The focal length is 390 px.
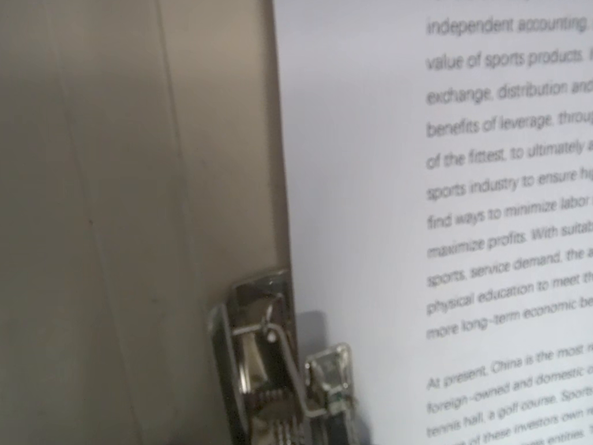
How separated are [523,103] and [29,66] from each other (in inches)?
4.04

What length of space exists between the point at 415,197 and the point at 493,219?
0.069ft

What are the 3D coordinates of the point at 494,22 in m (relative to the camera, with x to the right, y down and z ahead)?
(0.041, -0.039, 0.088)

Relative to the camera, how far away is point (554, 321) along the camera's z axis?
10.6cm

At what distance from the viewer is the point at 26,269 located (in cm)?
7.6

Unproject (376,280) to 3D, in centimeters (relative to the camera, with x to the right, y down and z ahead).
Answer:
(1.9, 1.3, 9.3)

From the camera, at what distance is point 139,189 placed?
79 millimetres

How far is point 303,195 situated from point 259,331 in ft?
0.101

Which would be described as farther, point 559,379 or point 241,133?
point 559,379

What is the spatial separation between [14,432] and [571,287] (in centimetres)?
13.9

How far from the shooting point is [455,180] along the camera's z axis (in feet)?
0.303

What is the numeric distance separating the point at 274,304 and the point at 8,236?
5.7cm

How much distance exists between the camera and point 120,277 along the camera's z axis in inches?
3.17

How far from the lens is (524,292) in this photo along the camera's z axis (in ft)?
0.335

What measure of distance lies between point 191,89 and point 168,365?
0.185 feet

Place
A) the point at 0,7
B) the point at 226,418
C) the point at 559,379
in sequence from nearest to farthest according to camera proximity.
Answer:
the point at 0,7, the point at 226,418, the point at 559,379

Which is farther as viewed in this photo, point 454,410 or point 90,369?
point 454,410

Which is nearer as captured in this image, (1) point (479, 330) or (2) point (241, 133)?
(2) point (241, 133)

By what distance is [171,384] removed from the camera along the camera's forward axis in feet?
0.283

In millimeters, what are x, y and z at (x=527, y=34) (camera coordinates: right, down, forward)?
(49, -37, 90)

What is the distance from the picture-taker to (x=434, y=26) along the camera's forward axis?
8.5 cm

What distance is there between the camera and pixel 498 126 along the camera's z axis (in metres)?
0.092

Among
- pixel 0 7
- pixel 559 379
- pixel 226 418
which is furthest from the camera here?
pixel 559 379
